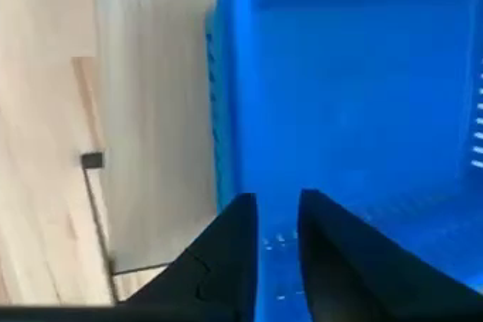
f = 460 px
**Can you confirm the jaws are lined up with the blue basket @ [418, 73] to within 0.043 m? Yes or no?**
No

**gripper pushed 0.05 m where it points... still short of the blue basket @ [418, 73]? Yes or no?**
Yes

